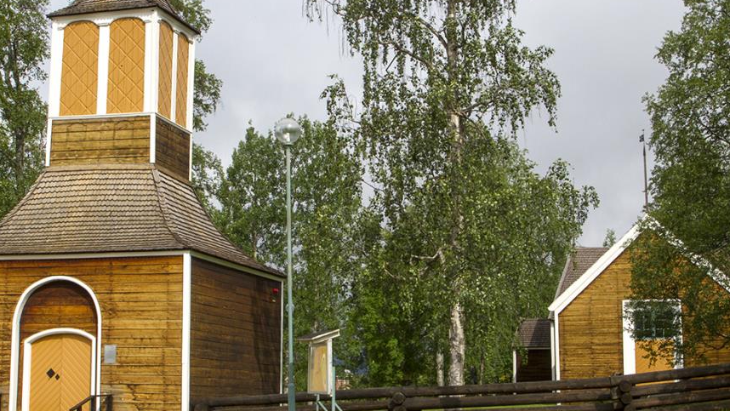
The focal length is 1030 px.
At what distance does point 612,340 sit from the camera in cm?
3054

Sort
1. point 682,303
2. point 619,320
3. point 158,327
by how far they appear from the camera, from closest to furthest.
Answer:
point 158,327
point 682,303
point 619,320

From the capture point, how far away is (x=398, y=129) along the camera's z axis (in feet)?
79.6

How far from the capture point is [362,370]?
169 ft

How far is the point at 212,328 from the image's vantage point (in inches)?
872

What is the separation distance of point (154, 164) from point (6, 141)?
29.3 feet

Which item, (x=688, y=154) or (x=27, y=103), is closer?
(x=688, y=154)

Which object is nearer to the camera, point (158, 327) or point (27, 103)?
point (158, 327)

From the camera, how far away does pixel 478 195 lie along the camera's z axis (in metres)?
22.5

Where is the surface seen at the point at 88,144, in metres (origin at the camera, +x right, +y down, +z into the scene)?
(-6.46, -1.42, 24.18)

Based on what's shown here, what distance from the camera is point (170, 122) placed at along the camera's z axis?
24.8m

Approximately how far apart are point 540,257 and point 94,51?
81.2ft

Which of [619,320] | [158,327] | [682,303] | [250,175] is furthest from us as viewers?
[250,175]

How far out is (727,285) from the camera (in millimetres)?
25088

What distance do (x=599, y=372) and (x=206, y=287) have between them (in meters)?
14.0

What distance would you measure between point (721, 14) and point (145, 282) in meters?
18.3

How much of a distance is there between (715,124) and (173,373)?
49.6 feet

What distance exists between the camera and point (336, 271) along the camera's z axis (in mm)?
23285

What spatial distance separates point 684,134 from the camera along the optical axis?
26693 millimetres

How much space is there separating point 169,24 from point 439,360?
1054cm

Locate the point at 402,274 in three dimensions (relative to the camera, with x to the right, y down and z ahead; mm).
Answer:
(847, 1578, 23345)

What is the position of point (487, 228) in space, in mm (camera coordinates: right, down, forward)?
(2694, 512, 22562)
